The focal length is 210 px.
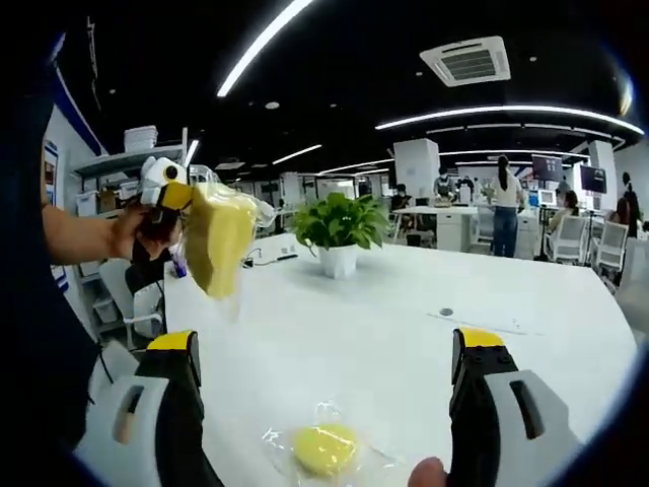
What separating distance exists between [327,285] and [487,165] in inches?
265.74

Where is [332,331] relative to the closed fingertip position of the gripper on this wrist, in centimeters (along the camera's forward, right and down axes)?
(35.7, 0.3, 16.7)

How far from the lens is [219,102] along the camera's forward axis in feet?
8.063

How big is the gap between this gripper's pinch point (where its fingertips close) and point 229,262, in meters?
0.101

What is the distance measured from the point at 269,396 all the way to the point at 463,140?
6.713 m

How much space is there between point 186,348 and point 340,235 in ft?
2.283

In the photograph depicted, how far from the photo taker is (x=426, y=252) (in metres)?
1.001

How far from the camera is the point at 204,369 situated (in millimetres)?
339

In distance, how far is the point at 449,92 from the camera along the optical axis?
2442mm

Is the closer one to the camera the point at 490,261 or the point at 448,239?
the point at 490,261

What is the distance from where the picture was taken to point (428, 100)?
2.847 meters

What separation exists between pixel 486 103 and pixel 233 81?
3.949 meters

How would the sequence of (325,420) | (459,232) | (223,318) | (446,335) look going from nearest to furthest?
(325,420)
(446,335)
(223,318)
(459,232)

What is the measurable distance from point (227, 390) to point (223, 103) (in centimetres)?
353.3

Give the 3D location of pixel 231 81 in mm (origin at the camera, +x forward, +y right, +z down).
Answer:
(1879, -1144, -1913)

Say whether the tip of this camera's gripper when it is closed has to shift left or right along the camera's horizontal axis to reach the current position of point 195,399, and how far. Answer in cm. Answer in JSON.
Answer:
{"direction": "left", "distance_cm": 6.3}

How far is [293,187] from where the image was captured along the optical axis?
5645 millimetres

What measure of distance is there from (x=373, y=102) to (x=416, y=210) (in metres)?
2.012

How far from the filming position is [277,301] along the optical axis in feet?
2.157

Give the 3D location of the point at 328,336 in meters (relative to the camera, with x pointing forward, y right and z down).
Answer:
(0.465, 0.005, 0.227)

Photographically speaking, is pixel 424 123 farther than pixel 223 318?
Yes

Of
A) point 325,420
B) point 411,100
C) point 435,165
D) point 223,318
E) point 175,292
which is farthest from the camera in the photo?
point 435,165

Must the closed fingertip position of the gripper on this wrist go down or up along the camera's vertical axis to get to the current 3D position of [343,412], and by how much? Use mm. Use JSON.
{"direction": "down", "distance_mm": 214}

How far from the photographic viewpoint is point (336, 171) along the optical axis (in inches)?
227.61

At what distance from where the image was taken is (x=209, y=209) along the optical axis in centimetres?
14.7

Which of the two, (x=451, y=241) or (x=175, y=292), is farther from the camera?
(x=451, y=241)

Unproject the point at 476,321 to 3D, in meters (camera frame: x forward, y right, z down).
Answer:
(0.406, 0.372, 0.203)
